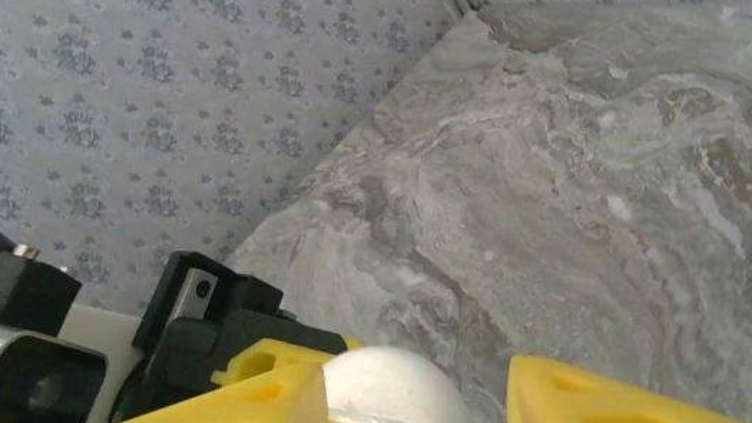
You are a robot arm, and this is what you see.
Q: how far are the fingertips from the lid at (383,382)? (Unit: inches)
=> Something like 1.2 inches.
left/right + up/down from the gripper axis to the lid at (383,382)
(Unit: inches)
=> It's 0.3 inches to the left and 0.8 inches down.
